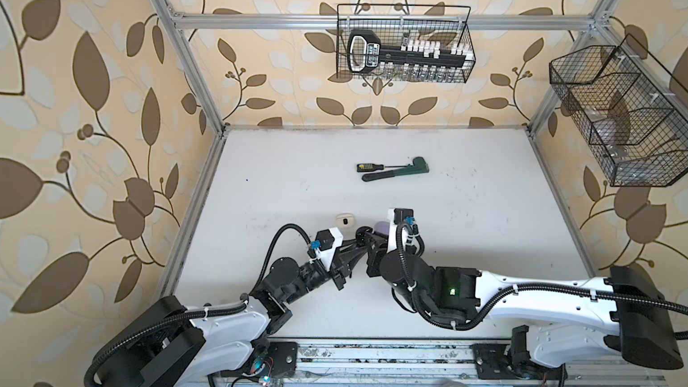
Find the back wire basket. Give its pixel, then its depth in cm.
(427, 51), 82.6 cm
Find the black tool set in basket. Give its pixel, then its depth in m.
(419, 57), 0.838 m
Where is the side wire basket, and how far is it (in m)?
(605, 89), 0.867 m
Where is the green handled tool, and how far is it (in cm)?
(419, 165), 110.4 cm
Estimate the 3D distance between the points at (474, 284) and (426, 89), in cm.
75.8
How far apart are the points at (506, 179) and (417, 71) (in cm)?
48.3
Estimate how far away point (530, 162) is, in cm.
112.8
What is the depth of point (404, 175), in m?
1.086
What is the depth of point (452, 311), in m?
0.525
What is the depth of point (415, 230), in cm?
61.8
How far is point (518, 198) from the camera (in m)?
1.033
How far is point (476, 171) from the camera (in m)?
1.102
